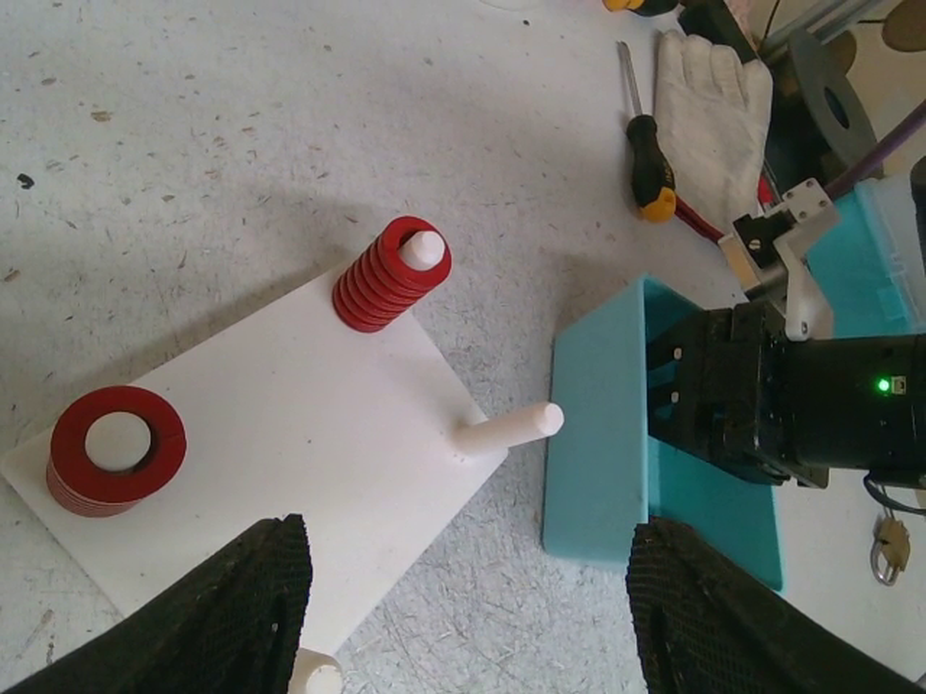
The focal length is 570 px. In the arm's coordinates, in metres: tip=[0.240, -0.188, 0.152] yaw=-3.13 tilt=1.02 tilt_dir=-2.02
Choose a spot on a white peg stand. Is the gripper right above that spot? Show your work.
White peg stand: pixel (536, 422)
Going straight down, the gripper lands at: (244, 580)
Gap right in the picture ≈ 0.083 m
Gap up in the picture ≈ 0.057 m
Picture right, in the arm's axes = (cos(yaw), sin(yaw)) = (cos(-3.13), sin(-3.13)) = (-1.000, -0.012)
Picture up, in the arm's axes = (-sin(yaw), cos(yaw)) = (0.012, -1.000)
Move = gap right × picture right + gap up × picture up = 0.083 × (-1.000, -0.012) + 0.057 × (0.012, -1.000) = (-0.082, -0.058) m
New position = tip + move = (0.240, -0.188) + (-0.082, -0.058) = (0.158, -0.246) m
Length of the move = √((-0.082)² + (-0.058)²) = 0.100 m
Lined up (within 0.02 m)? 0.100 ≥ 0.02, so no
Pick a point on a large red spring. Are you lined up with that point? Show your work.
Large red spring: pixel (407, 260)
Going straight down, the gripper lands at: (244, 580)
Gap right in the picture ≈ 0.024 m
Gap up in the picture ≈ 0.110 m
Picture right, in the arm's axes = (cos(yaw), sin(yaw)) = (cos(-3.13), sin(-3.13)) = (-1.000, -0.012)
Picture up, in the arm's axes = (-sin(yaw), cos(yaw)) = (0.012, -1.000)
Move = gap right × picture right + gap up × picture up = 0.024 × (-1.000, -0.012) + 0.110 × (0.012, -1.000) = (-0.023, -0.110) m
New position = tip + move = (0.240, -0.188) + (-0.023, -0.110) = (0.217, -0.298) m
Length of the move = √((-0.023)² + (-0.110)²) = 0.112 m
Lined up (within 0.02 m)? 0.112 ≥ 0.02, so no
